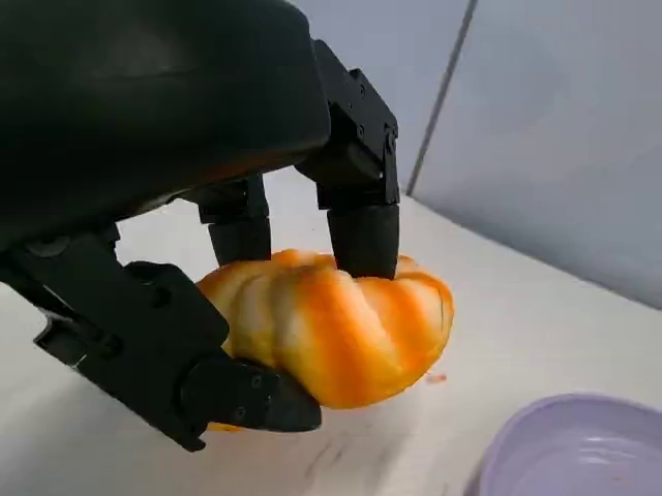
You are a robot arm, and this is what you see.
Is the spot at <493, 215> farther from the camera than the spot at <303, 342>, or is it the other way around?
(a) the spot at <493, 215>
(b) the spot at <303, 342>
(a) the spot at <493, 215>
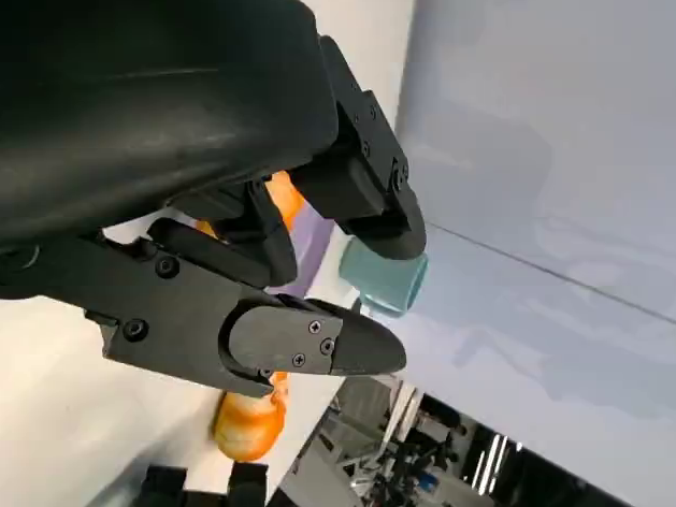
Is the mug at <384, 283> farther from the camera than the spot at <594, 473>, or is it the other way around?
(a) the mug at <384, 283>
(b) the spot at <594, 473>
(b) the spot at <594, 473>
